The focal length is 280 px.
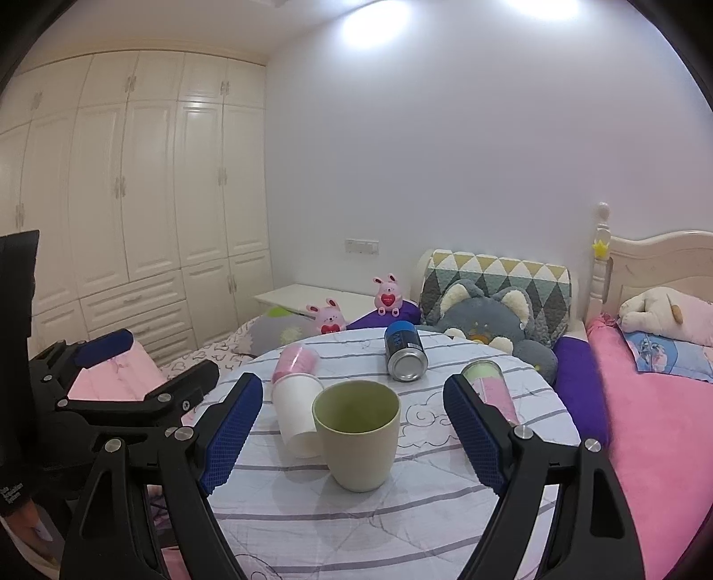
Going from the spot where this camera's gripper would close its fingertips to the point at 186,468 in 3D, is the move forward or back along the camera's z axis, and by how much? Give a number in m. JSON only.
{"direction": "back", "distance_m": 0.074}

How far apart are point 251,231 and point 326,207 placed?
733 mm

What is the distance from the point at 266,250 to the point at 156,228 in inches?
37.76

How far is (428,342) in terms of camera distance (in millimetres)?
551

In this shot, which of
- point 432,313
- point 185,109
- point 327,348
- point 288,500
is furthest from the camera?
point 185,109

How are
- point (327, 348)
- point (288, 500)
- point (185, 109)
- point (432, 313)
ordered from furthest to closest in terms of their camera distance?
1. point (185, 109)
2. point (432, 313)
3. point (327, 348)
4. point (288, 500)

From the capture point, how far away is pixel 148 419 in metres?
0.088

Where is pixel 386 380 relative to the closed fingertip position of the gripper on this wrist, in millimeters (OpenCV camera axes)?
(55, 85, 307)

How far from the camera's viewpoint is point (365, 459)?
0.210m

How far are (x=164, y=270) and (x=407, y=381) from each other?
5.937ft

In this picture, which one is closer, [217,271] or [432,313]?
[432,313]

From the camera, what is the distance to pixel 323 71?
4.493 ft

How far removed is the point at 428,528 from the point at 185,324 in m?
2.013

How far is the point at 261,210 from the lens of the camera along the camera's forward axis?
2.072 metres

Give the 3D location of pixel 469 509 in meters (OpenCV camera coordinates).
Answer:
(0.114, 0.198, 0.195)

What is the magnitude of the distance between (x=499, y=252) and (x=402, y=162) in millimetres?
679

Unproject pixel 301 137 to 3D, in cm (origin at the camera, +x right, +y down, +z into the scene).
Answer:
(-35.9, -118.0, 165.4)

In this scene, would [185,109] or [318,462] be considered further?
[185,109]

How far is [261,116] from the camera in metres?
1.822

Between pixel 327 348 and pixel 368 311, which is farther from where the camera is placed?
pixel 368 311

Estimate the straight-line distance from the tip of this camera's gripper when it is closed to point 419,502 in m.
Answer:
0.191

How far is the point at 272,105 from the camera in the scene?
68.34 inches

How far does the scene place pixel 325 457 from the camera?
0.232 metres

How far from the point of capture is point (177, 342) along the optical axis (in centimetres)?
169.3

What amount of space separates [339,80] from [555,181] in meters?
1.403

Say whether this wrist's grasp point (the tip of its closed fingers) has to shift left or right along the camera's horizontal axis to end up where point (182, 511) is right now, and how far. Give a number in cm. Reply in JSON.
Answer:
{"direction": "left", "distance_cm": 4.1}

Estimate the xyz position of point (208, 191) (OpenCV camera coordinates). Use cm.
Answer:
(-104.3, -83.3, 168.5)
